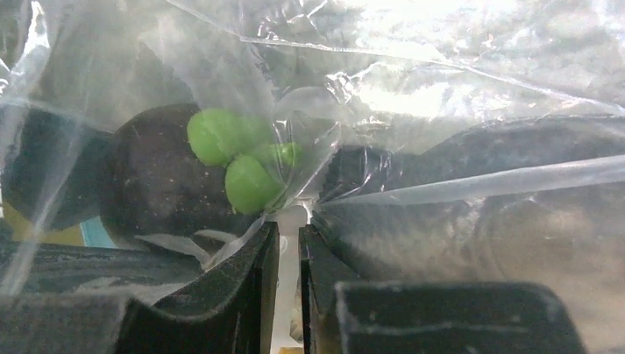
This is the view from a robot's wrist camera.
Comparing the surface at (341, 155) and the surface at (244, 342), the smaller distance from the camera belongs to the surface at (244, 342).
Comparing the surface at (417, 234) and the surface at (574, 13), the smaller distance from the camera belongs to the surface at (574, 13).
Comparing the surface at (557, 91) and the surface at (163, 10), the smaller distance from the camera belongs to the surface at (557, 91).
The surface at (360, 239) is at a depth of 13.1 cm.
